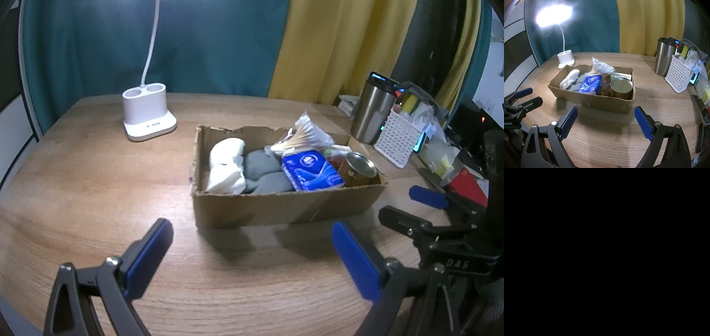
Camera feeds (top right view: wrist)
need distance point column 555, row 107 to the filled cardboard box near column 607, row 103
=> Just about 0.19 metres.
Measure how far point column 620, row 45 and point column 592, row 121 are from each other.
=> roughly 0.45 metres
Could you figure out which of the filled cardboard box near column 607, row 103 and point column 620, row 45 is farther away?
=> It would be point column 620, row 45.
